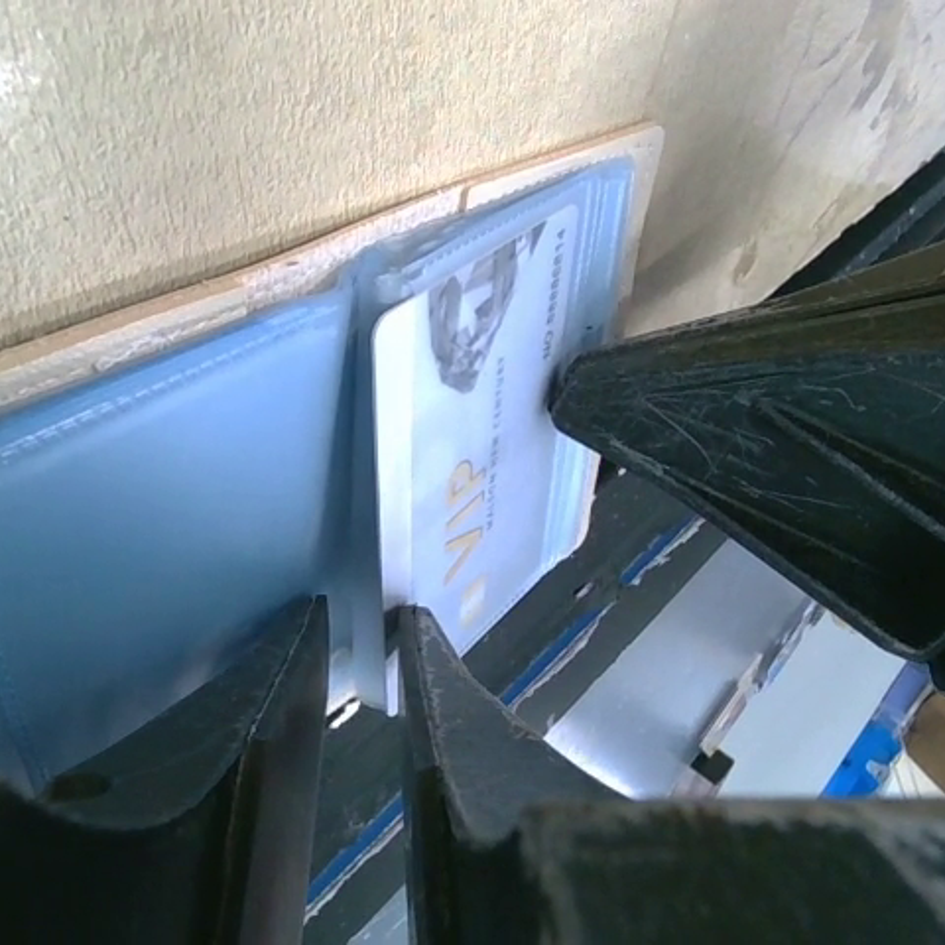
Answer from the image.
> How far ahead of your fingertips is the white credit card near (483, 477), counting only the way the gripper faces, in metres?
Roughly 0.027 m.
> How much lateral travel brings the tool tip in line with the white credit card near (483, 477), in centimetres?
2.3 cm right.
